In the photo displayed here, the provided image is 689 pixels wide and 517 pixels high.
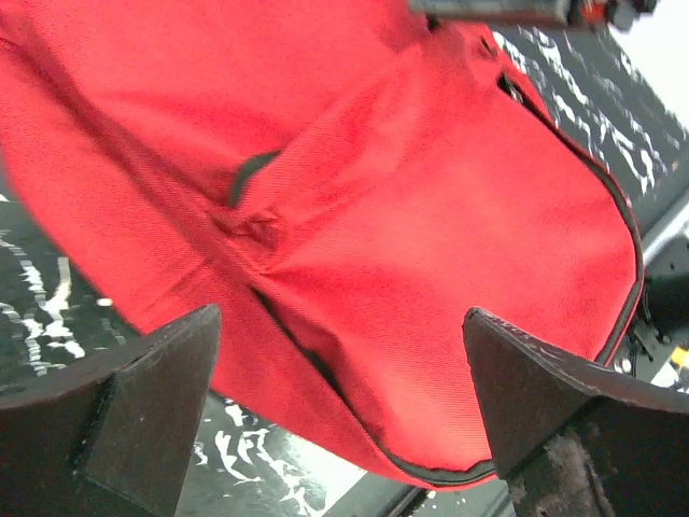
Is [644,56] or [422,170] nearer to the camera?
[422,170]

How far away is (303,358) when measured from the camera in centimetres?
22.5

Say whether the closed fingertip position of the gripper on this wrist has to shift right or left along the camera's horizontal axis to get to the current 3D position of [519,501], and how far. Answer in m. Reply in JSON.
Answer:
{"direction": "right", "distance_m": 0.045}

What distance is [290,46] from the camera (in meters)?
0.255

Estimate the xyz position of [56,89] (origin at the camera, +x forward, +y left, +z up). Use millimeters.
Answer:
(225, 157, 94)

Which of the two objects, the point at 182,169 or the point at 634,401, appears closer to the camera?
the point at 634,401

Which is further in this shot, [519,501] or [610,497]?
[519,501]

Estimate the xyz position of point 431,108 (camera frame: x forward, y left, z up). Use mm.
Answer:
(269, -55, 99)

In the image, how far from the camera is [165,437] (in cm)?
10.5

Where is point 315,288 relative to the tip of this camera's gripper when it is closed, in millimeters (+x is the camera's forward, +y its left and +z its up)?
(73, 14, 6)

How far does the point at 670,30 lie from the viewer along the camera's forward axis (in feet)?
1.700

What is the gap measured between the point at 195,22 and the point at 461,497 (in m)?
0.362

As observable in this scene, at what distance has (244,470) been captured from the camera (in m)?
0.268

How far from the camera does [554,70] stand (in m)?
0.465

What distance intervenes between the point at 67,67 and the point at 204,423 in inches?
8.53

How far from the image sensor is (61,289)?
0.262 m

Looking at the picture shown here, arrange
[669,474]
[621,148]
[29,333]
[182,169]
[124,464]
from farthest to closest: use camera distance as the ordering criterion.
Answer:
[621,148] → [29,333] → [182,169] → [124,464] → [669,474]

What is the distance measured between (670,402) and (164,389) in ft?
0.348

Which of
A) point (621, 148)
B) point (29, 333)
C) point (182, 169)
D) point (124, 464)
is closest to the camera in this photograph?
point (124, 464)

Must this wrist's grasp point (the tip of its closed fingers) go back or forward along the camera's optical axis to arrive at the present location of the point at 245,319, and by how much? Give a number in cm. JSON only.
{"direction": "forward", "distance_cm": 7.9}

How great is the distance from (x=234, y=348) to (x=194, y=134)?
0.117 metres

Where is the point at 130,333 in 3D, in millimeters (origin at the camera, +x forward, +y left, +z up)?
(268, 138, -46)

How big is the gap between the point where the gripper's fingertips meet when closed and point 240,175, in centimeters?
11.0

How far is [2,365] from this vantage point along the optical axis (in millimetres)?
242

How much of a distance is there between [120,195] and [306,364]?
0.138 metres

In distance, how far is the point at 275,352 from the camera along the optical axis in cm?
22.9

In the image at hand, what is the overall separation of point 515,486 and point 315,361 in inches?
5.21
